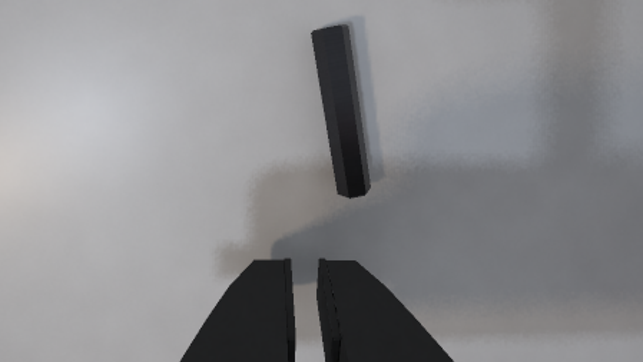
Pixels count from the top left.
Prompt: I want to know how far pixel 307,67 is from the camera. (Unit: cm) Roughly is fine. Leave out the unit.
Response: 11

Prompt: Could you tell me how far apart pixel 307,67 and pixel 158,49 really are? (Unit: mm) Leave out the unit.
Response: 39

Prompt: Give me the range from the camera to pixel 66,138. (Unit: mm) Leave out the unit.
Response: 108

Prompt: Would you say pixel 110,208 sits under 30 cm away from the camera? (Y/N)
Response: Y.

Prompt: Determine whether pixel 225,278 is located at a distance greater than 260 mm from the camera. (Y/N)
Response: N.

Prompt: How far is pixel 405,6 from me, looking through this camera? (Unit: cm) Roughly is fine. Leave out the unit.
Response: 11

